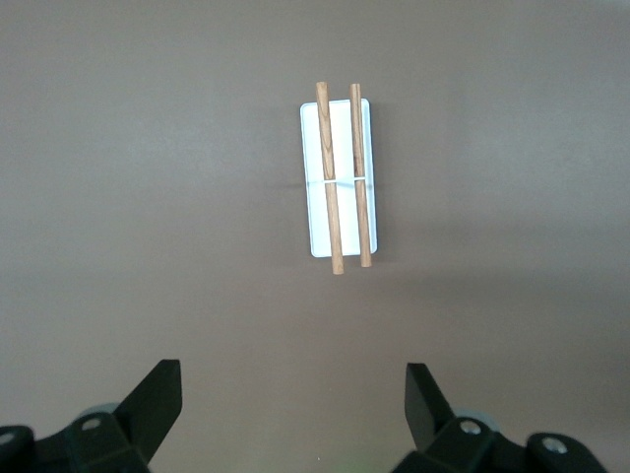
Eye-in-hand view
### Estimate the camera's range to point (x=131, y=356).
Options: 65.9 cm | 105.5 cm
65.9 cm

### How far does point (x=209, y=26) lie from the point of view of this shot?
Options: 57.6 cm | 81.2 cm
57.6 cm

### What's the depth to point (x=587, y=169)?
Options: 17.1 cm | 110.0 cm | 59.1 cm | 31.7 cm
59.1 cm

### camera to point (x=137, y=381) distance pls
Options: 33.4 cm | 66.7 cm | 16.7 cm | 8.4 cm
66.7 cm

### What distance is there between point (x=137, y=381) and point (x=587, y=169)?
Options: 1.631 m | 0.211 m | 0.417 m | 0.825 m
0.825 m

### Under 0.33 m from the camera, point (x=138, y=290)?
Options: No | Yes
No

